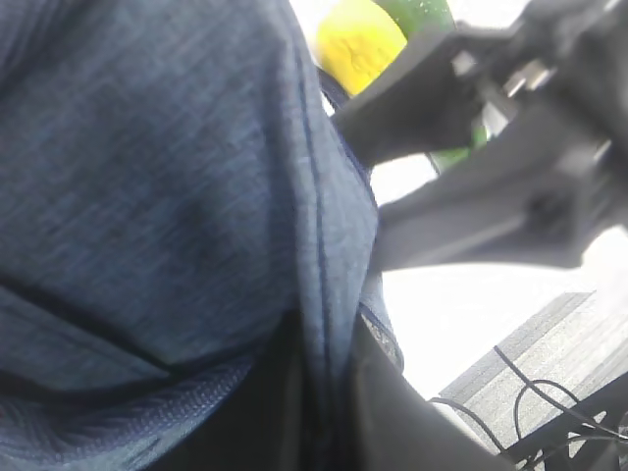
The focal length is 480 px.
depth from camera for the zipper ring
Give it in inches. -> no zipper ring in view
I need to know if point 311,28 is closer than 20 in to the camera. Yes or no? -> yes
